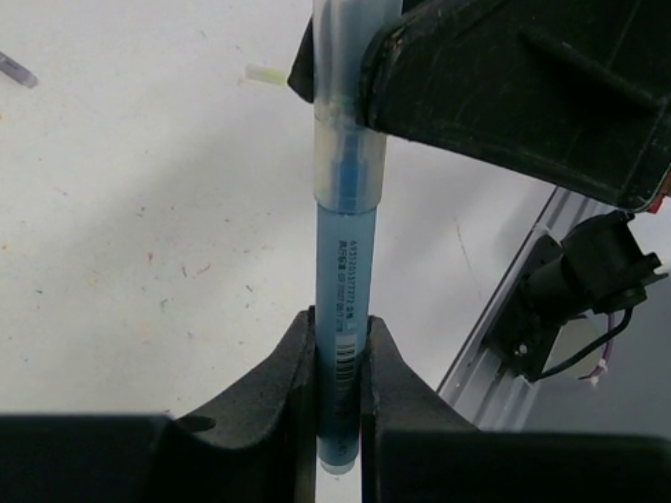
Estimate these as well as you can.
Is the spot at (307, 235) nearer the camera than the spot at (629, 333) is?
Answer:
Yes
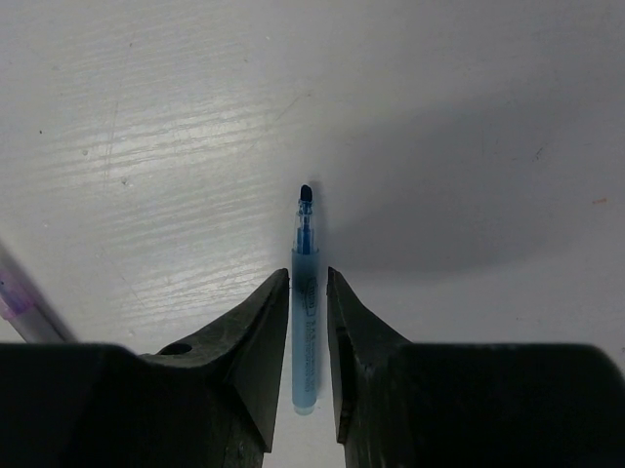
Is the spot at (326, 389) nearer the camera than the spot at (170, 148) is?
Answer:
No
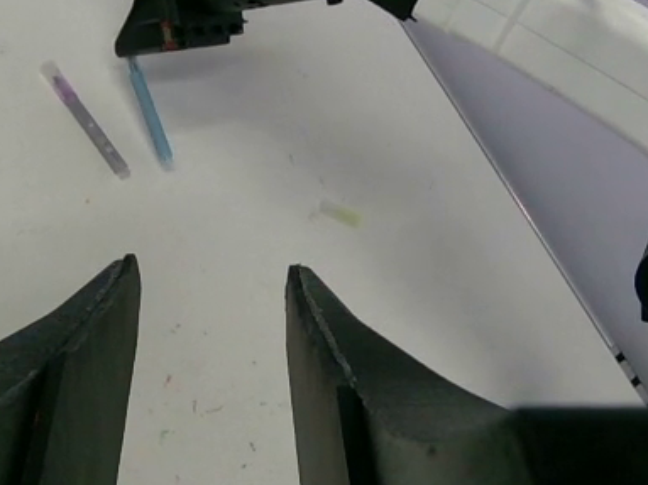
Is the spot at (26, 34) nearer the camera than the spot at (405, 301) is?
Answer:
Yes
